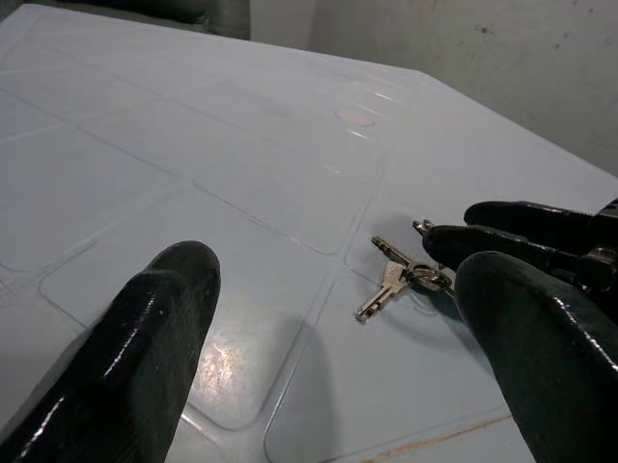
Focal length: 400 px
Input: So how far away from us is the surface at column 70, row 252 in this picture (centimeters)? Leave out the unit.
Output: 18.0
Input: So how far away from us is the keys at column 402, row 280 in this picture (centimeters)? Leave out the unit.
Output: 21.6
Input: So how far away from us is the surface at column 511, row 240 in this picture (centimeters)? Leave out the unit.
Output: 19.1
Input: So how far away from us is the surface at column 141, row 82 in this picture (centimeters)? Leave out the unit.
Output: 40.7
Input: So how far away from us is the surface at column 22, row 143 in this picture (centimeters)? Leave out the unit.
Output: 25.3
